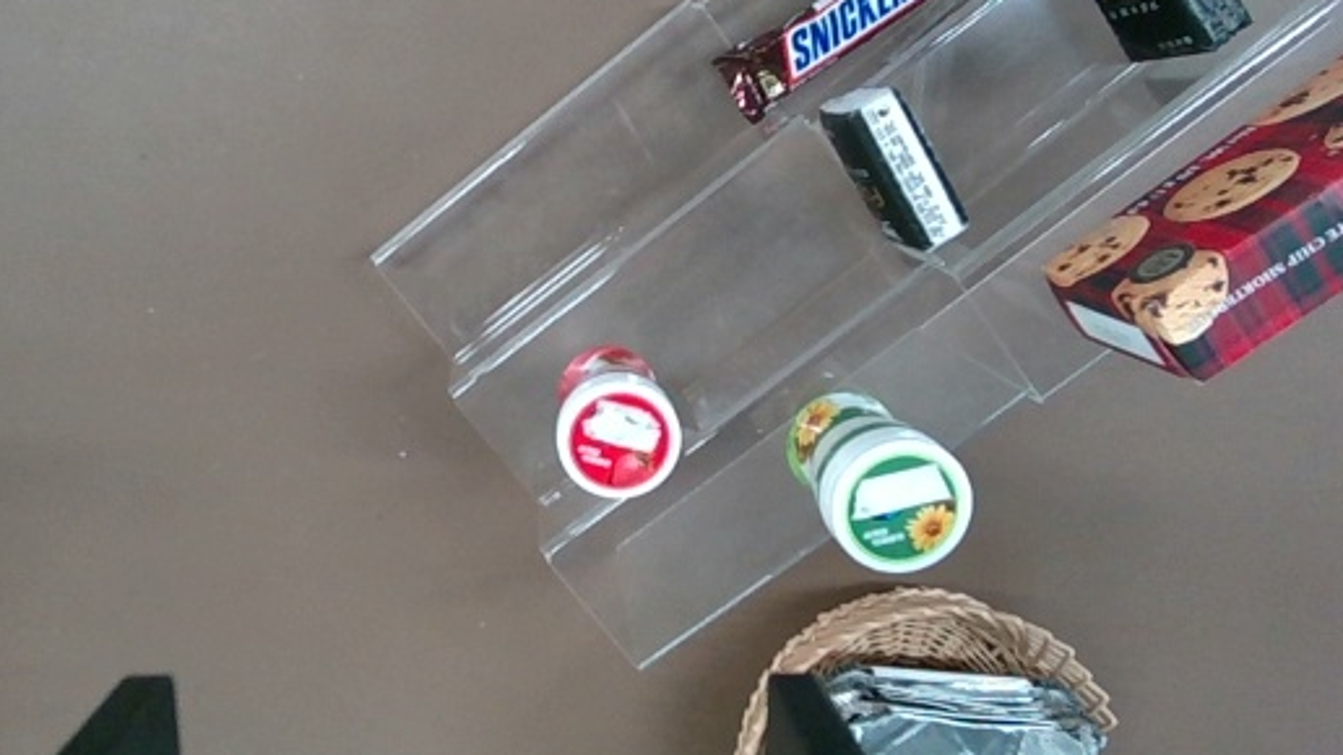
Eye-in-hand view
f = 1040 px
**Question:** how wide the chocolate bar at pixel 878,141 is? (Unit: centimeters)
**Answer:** 3.6

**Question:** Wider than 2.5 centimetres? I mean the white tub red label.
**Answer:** yes

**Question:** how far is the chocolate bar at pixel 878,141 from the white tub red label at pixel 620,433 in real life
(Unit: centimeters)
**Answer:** 16.5

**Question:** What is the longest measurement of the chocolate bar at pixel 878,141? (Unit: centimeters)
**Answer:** 7.6

